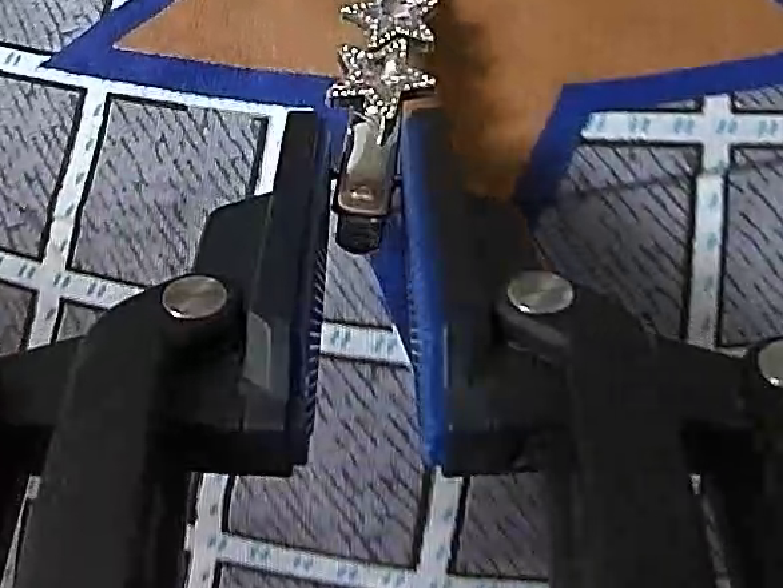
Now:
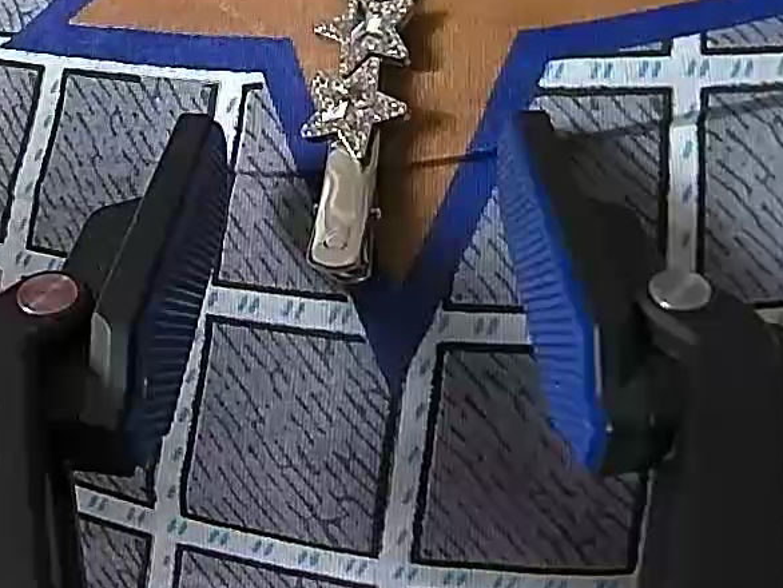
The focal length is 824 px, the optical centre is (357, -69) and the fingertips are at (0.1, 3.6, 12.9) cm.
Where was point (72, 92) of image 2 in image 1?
[116, 117]
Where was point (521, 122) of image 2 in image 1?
[563, 170]
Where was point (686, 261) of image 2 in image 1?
[706, 303]
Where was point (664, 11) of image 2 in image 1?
[697, 71]
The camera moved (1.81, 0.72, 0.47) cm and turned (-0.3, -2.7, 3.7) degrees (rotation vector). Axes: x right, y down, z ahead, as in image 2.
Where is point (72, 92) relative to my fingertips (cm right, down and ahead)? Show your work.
In image 1: (116, 117)
Lens distortion: noticeable, but triangulation still works here
With the camera's turn undone = (116, 117) rotated by (0.3, 2.7, -3.7) degrees = (170, 124)
Parallax in x = 170 − 72 = 98 px
Pixels from centre = 170 − 357 = -187 px
Depth = (focal length × move right − pixels from centre × move ahead) ÷ parallax = (824 × 1.81 − (-187) × 0.47) ÷ 98 = (1491.44 − (-87.89)) ÷ 98 = 1579.33 ÷ 98 = 16.1 cm
Right of the camera ≈ -5.9 cm
Down from the camera ≈ 3.3 cm
Offset = (right, down, depth) − fingertips = (-5.9, 3.3, 16.1) − (0.1, 3.6, 12.9) = (-6.0, -0.3, 3.2) cm
Would closing now pinch that exact spot? no
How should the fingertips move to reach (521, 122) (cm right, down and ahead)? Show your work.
In image 1: (563, 170)
Lens distortion: too large to triangulate
Depth ≈ 11.1 cm
Right of the camera = (x − centre x) × depth ÷ focal length = (521 − 357) × 11.1 ÷ 824 = 2.2 cm
Down from the camera = (y − centre y) × depth ÷ focal length = (122 − (-69)) × 11.1 ÷ 824 = 2.6 cm
Offset = (right, down, depth) − fingertips = (2.2, 2.6, 11.1) − (0.1, 3.6, 12.9) = (2.1, -1.0, -1.8) cm
Would closing now pinch that exact spot? maybe
